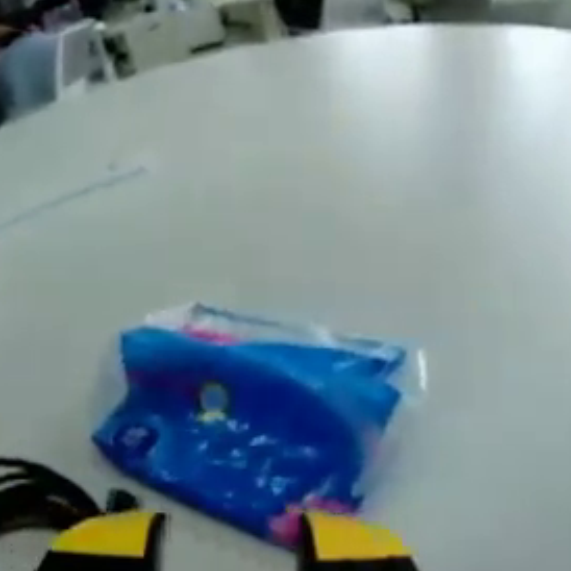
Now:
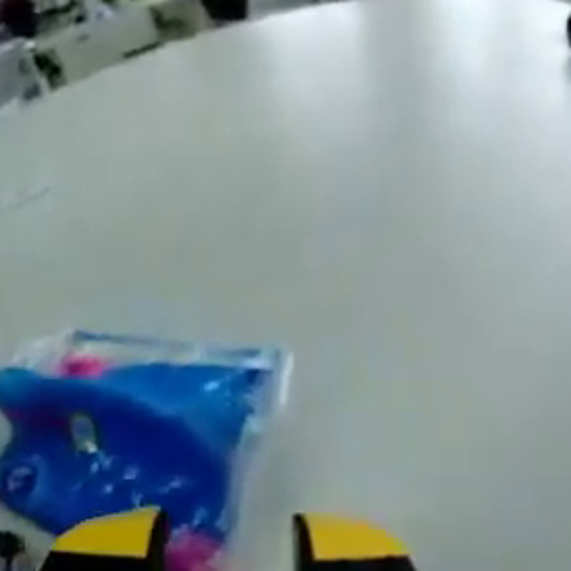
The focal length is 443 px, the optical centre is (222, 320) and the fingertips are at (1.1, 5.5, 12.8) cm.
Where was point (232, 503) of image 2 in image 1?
[365, 474]
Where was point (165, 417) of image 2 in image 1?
[309, 392]
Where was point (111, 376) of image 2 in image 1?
[250, 348]
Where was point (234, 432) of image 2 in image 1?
[383, 411]
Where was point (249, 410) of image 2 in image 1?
[397, 392]
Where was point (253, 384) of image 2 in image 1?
[381, 372]
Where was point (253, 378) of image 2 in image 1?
[380, 366]
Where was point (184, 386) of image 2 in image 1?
[320, 366]
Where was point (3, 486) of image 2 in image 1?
[115, 445]
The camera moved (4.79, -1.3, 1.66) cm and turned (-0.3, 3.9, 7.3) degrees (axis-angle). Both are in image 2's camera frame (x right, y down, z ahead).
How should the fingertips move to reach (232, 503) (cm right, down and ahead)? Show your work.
Same point in image 1: (365, 474)
Lens distortion: too large to triangulate
Depth by eye: about 14.8 cm
Right of the camera: about 0.3 cm
Down from the camera: about 6.5 cm
From the fingertips = (right, down, depth) - fingertips = (0.3, 6.5, 14.8) - (1.1, 5.5, 12.8) = (-0.8, 1.0, 2.0) cm
Between the fingers? no
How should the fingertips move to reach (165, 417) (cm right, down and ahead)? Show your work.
Same point in image 1: (309, 392)
Lens distortion: small
Corrected for the turn = (309, 392) rotated by (0.3, -3.9, -7.3) degrees = (286, 379)
Parallax in x = 286 - 165 = 121 px
Pixels from centre = 286 - 222 = 64 px
Depth = (focal length * move right - pixels from centre * move ahead) / parallax = (443 * 4.79 - 64 * 1.66) / 121 = (2121.97 - 106.24) / 121 = 2015.73 / 121 = 16.7 cm
Right of the camera = (x - centre x) * depth / focal length = (165 - 222) * 16.7 / 443 = -2.1 cm
Down from the camera = (y - centre y) * depth / focal length = (417 - 320) * 16.7 / 443 = 3.7 cm
From the fingertips = (right, down, depth) - fingertips = (-2.1, 3.7, 16.7) - (1.1, 5.5, 12.8) = (-3.2, -1.8, 3.9) cm
Between the fingers? no
